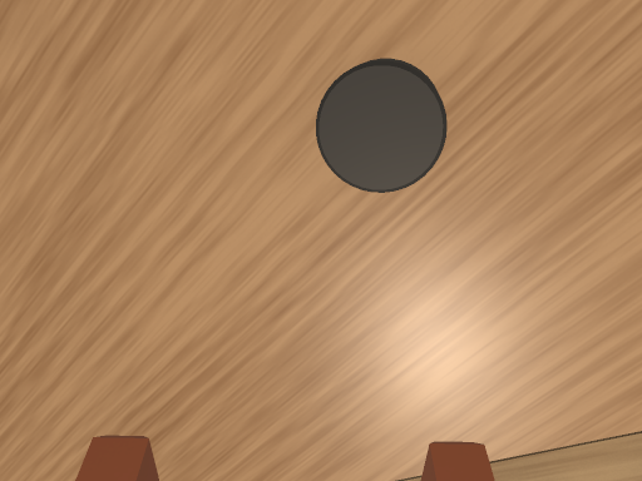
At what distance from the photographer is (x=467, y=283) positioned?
19.1 cm

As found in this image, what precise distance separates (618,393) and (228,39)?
187 millimetres

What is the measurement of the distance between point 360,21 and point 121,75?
0.08m

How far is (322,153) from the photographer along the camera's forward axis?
0.16 m

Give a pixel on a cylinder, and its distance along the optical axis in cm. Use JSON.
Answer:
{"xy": [381, 125], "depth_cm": 15.4}

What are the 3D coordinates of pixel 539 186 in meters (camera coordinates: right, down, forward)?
(0.072, -0.018, 0.175)

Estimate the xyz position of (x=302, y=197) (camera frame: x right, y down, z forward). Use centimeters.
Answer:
(-0.6, -1.5, 18.9)

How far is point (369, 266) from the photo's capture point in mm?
194

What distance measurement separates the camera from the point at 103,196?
0.661ft

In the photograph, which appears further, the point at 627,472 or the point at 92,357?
the point at 92,357

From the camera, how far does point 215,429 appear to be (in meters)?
0.23

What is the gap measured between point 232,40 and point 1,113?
93 mm

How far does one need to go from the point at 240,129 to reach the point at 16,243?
4.22 inches

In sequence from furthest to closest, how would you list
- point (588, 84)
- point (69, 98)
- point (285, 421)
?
1. point (285, 421)
2. point (69, 98)
3. point (588, 84)

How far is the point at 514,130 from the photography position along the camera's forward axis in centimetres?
17.0

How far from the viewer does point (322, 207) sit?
0.19 m

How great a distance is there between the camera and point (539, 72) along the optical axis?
163 mm

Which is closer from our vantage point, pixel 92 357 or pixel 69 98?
pixel 69 98
